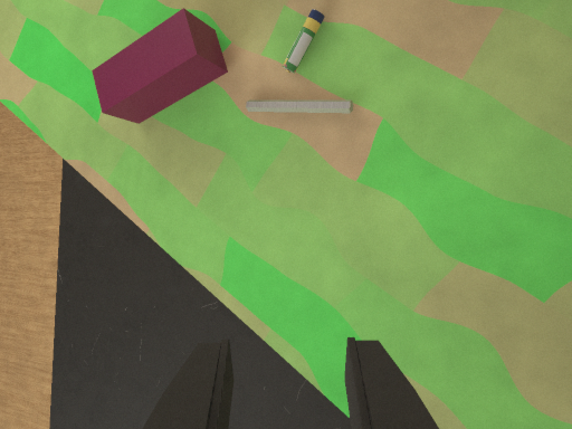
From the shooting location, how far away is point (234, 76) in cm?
35.4

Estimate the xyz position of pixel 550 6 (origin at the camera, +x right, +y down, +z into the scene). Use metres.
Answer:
(0.153, -0.120, 0.261)

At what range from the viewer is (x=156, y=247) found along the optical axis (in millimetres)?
382

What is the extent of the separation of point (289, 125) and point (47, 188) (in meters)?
1.70

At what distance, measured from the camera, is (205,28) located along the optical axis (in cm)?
34.7

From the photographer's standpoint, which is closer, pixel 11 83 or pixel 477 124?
pixel 477 124

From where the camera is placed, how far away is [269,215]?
33.6cm

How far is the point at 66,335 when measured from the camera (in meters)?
0.43

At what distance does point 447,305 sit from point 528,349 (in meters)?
0.05

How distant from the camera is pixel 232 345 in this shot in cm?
34.6

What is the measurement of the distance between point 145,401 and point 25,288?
1.69 meters

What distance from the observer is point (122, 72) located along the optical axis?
35.1 cm

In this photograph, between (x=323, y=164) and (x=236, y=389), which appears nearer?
(x=323, y=164)

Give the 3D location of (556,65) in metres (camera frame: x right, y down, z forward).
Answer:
(0.155, -0.085, 0.259)

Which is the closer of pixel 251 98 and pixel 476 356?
pixel 476 356

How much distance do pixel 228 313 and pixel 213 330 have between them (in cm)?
1.9

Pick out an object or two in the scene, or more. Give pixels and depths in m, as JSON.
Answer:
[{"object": "block", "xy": [160, 68], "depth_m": 0.335}, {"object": "battery", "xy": [303, 40], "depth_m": 0.318}]

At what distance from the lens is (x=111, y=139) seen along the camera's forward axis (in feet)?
1.34
